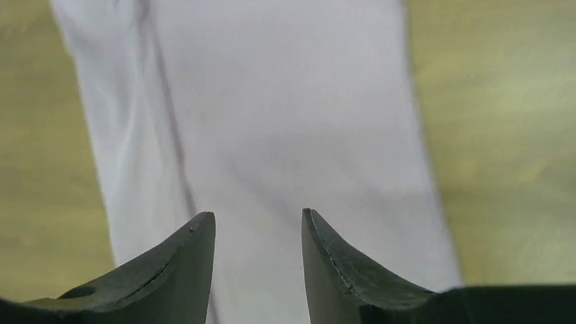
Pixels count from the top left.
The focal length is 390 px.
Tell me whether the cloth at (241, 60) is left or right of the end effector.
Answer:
left
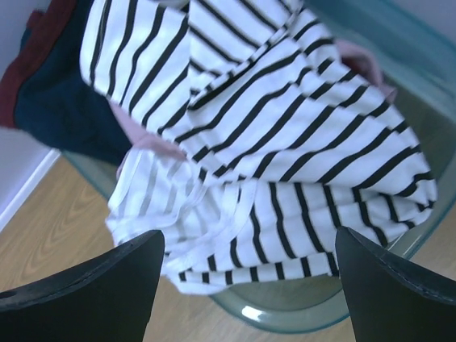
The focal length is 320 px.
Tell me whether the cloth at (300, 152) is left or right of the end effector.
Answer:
right
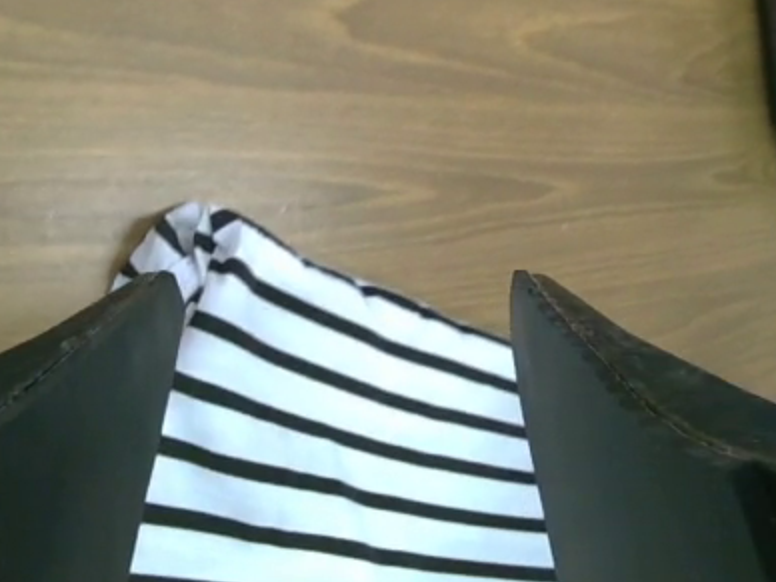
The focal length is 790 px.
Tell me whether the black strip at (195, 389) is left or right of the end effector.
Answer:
left
